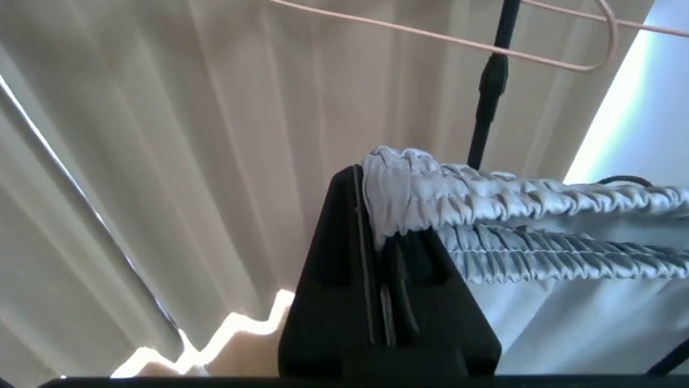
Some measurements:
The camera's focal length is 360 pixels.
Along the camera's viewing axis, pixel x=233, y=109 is 67.1 cm out.
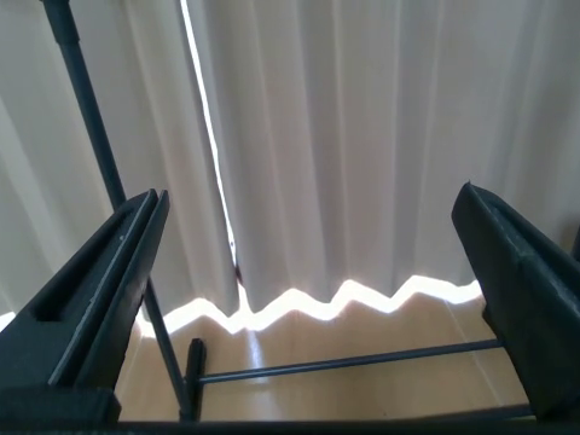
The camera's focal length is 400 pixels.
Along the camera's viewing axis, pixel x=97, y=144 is 52.6 cm out.
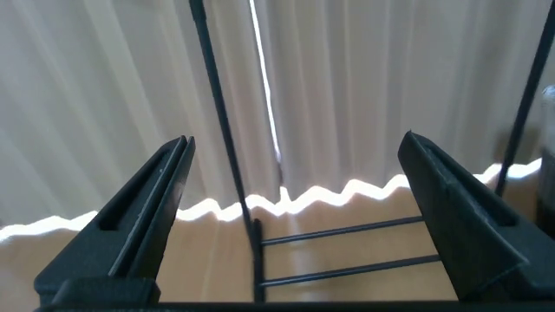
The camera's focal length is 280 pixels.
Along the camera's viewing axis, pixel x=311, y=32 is 85.3 cm out.
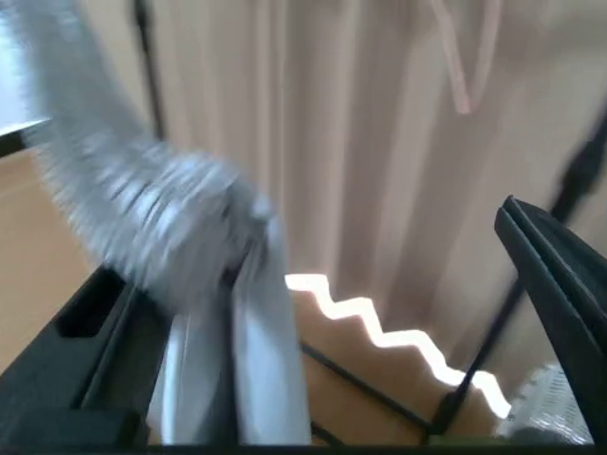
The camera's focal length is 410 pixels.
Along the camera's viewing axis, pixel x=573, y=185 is 39.4 cm out.
